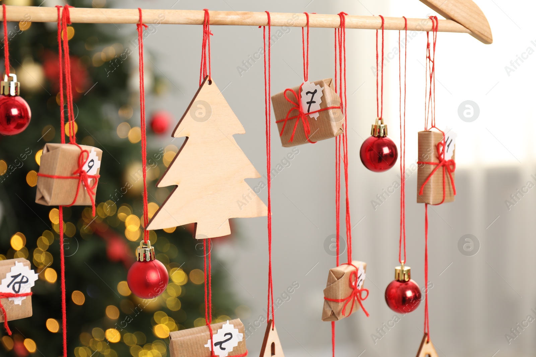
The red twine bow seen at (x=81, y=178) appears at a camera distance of 63.9 centimetres.
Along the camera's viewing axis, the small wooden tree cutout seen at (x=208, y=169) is 66.2 centimetres out.
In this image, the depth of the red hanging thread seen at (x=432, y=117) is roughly 82.9 centimetres.
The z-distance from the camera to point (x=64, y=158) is 63.0 centimetres.
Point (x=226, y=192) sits 66.7 centimetres from the camera.
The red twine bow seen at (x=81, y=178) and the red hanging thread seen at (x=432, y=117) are 41.2 centimetres apart.
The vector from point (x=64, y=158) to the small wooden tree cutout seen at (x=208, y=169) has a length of 12.9 centimetres.
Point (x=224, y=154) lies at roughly 66.7 centimetres from the camera.
